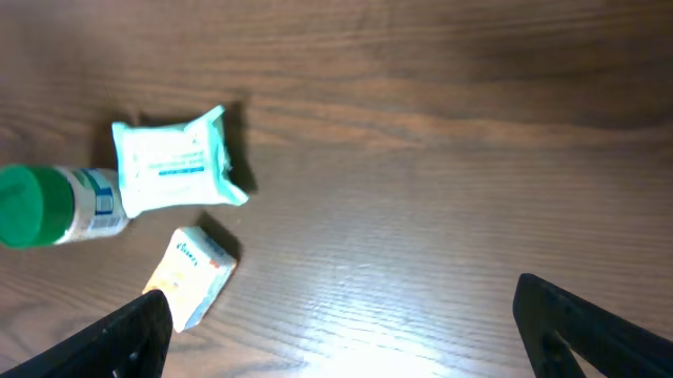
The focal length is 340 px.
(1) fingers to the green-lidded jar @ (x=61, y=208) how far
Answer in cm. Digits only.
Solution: 27.1
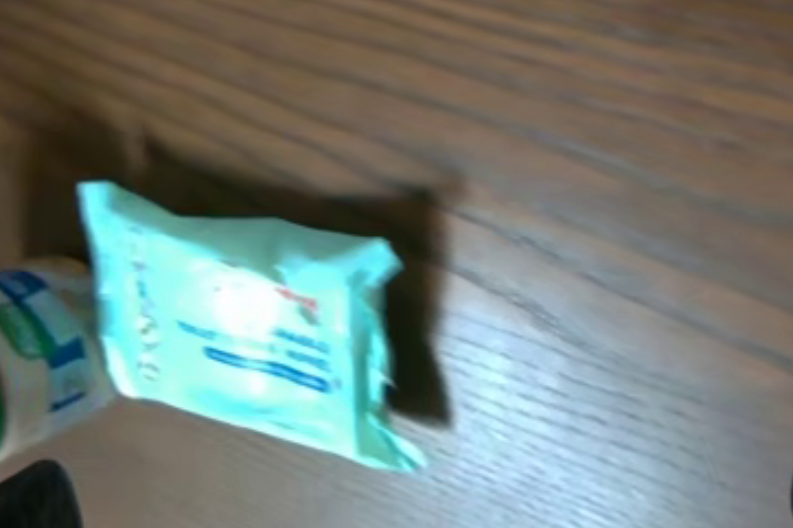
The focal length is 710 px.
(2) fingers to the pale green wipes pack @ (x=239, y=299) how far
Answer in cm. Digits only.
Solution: 13.9
